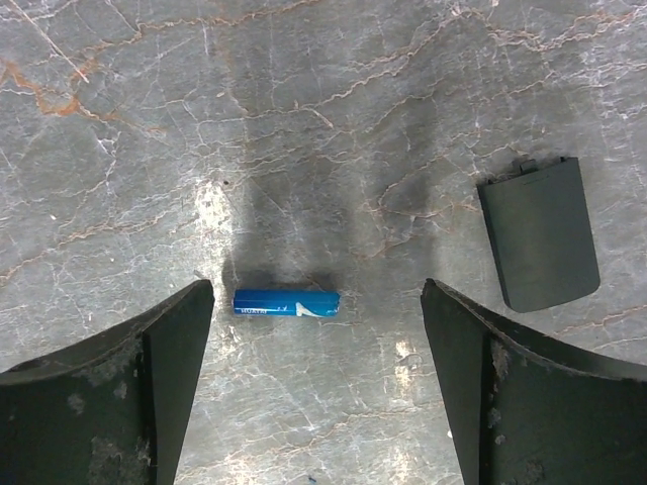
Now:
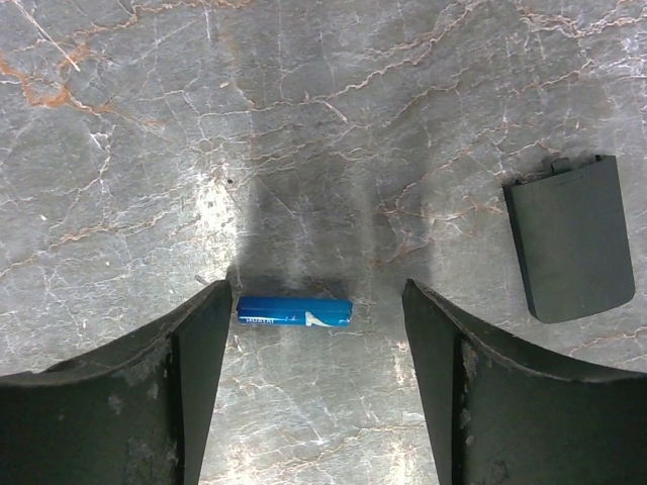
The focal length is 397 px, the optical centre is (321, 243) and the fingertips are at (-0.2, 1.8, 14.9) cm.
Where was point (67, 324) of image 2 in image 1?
[74, 317]
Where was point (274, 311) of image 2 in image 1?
[267, 303]
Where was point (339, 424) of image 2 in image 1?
[329, 411]
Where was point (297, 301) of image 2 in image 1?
[289, 294]
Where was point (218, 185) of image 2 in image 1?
[215, 186]
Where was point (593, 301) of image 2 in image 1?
[563, 292]
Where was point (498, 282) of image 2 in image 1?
[475, 275]
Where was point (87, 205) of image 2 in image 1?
[94, 205]
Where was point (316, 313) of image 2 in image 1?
[306, 304]
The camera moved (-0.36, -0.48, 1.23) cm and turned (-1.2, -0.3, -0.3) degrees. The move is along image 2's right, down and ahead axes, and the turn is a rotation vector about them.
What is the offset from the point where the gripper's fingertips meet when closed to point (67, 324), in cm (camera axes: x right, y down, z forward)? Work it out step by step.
In image 1: (74, 317)
Lens distortion: small
Corrected for the turn = (74, 317) rotated by (1.2, 0.3, 0.3) degrees = (77, 307)
Parallax in y = 307 - 324 = -17 px
Pixels from centre = 307 - 243 = 64 px
Depth = (focal length * move down - pixels from centre * move ahead) / parallax = (397 * (-0.48) - 64 * 1.23) / (-17) = (-190.56 - 78.72) / (-17) = -269.28 / (-17) = 15.8 cm
Right of the camera = (x - centre x) * depth / focal length = (67 - 321) * 15.8 / 397 = -10.1 cm
Down from the camera = (y - centre y) * depth / focal length = (324 - 243) * 15.8 / 397 = 3.2 cm
From the fingertips = (right, down, depth) - fingertips = (-10.1, 3.2, 15.8) - (-0.2, 1.8, 14.9) = (-9.9, 1.4, 0.9) cm
Between the fingers? no
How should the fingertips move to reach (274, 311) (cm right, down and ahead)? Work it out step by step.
In image 1: (267, 303)
Lens distortion: small
Corrected for the turn = (267, 303) rotated by (1.2, 0.3, 0.3) degrees = (269, 294)
Parallax in y = 294 - 311 = -17 px
Pixels from centre = 294 - 243 = 51 px
Depth = (focal length * move down - pixels from centre * move ahead) / parallax = (397 * (-0.48) - 51 * 1.23) / (-17) = (-190.56 - 62.73) / (-17) = -253.29 / (-17) = 14.9 cm
Right of the camera = (x - centre x) * depth / focal length = (274 - 321) * 14.9 / 397 = -1.8 cm
Down from the camera = (y - centre y) * depth / focal length = (311 - 243) * 14.9 / 397 = 2.6 cm
From the fingertips = (right, down, depth) - fingertips = (-1.8, 2.6, 14.9) - (-0.2, 1.8, 14.9) = (-1.6, 0.8, 0.0) cm
Between the fingers? yes
